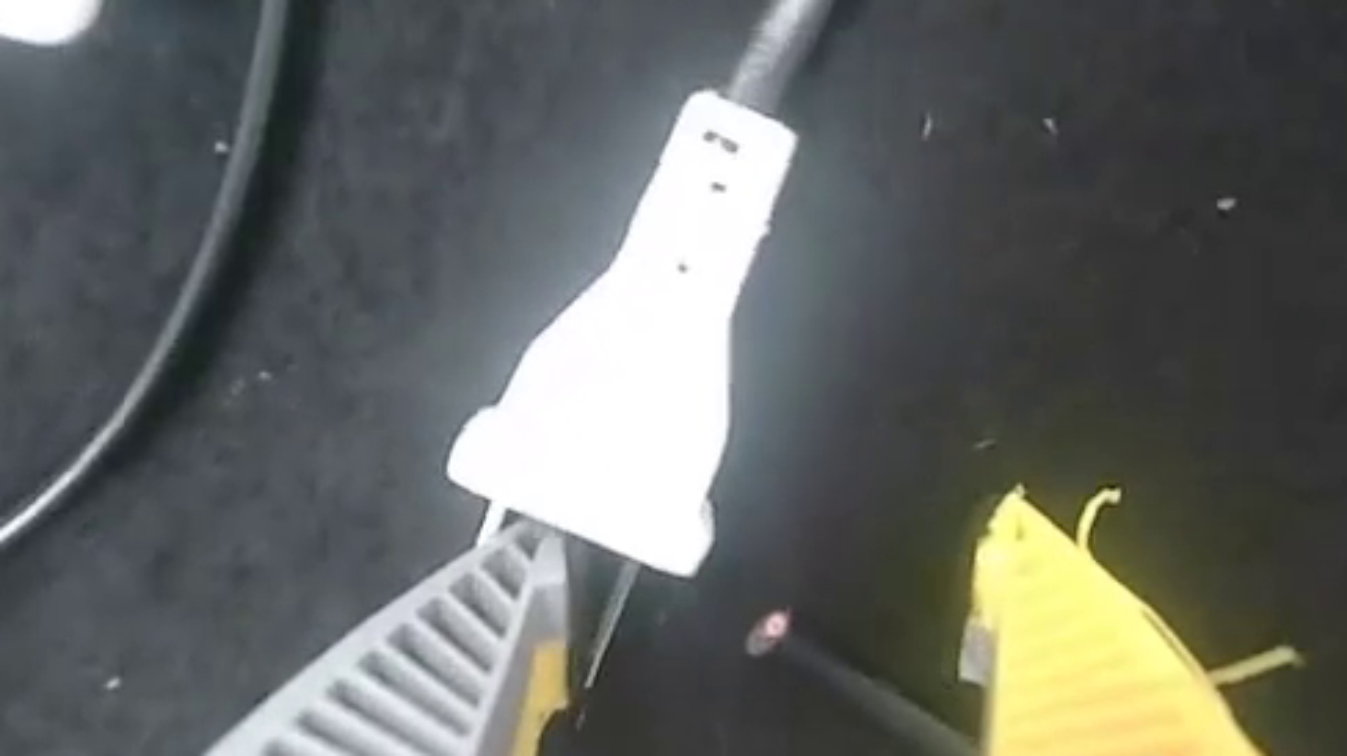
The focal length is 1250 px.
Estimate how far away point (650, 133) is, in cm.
11.4
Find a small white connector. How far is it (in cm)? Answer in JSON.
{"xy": [605, 437], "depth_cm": 10.8}
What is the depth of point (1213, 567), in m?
0.125
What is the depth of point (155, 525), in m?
0.117
